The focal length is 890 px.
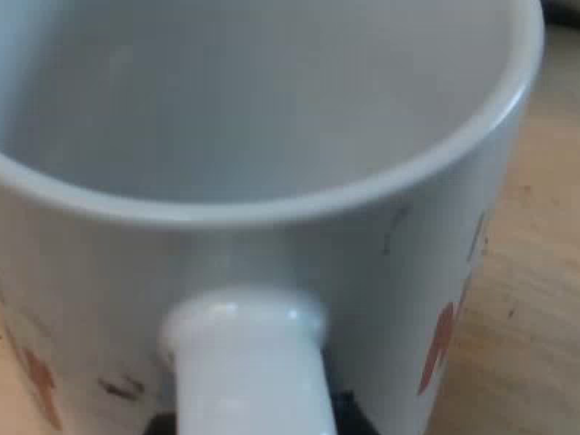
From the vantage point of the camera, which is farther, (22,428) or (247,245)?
(22,428)

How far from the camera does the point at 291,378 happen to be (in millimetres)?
95

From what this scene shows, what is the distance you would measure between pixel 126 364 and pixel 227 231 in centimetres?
3.0

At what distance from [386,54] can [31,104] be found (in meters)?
0.06

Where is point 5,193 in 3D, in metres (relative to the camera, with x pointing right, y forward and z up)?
(-0.033, 0.102, 0.003)

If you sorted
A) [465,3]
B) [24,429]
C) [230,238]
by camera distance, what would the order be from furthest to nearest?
[24,429], [465,3], [230,238]

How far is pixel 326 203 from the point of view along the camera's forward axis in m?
0.10

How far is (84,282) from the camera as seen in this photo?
0.349 feet

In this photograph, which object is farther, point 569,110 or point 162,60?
point 569,110

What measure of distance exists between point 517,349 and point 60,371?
204mm

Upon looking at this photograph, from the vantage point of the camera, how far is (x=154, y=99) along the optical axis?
0.572 feet

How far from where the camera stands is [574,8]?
373 millimetres

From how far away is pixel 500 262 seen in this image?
1.051ft

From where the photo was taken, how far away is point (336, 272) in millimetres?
109

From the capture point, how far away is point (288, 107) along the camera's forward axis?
0.18m

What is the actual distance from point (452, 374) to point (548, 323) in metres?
0.04

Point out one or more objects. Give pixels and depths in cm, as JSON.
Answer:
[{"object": "white ceramic mug", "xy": [212, 168], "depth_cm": 18.4}]

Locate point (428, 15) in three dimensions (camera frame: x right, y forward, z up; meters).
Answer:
(0.023, 0.150, 0.033)
